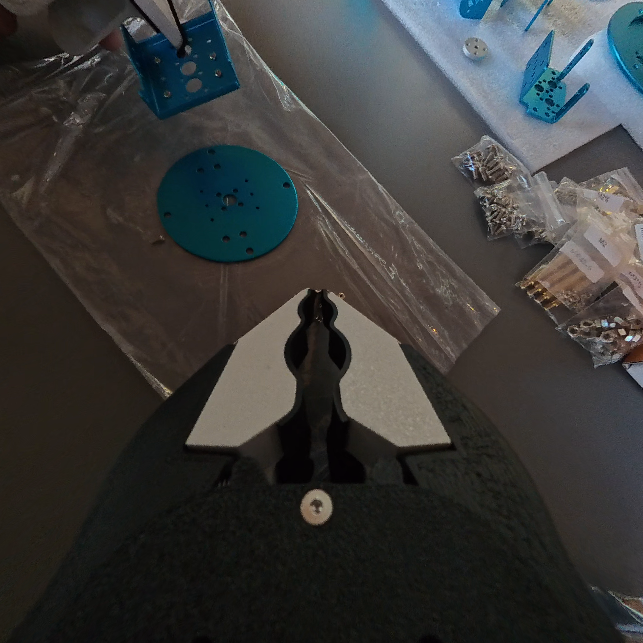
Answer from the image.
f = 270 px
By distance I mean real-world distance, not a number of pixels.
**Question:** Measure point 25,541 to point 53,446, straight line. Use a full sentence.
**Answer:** Going straight from point 25,541 to point 53,446 covers 1.4 in.

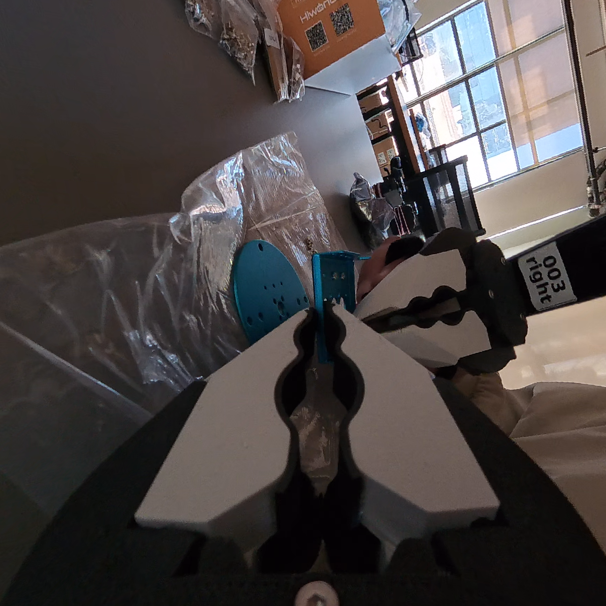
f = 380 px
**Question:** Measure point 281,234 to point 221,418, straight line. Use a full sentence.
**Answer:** Going straight from point 281,234 to point 221,418 covers 7.1 in.

